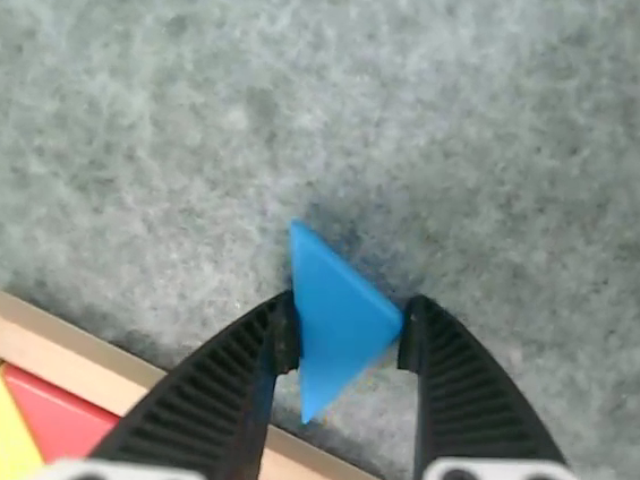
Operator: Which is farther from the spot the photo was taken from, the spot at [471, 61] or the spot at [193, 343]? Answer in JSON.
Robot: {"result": "spot at [193, 343]"}
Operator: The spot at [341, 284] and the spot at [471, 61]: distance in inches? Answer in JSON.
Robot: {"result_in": 2.2}
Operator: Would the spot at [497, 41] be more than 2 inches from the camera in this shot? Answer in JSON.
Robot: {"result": true}
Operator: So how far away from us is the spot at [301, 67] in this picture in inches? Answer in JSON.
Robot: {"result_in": 4.2}
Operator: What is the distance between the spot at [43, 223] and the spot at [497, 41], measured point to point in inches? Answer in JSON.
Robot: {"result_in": 4.2}
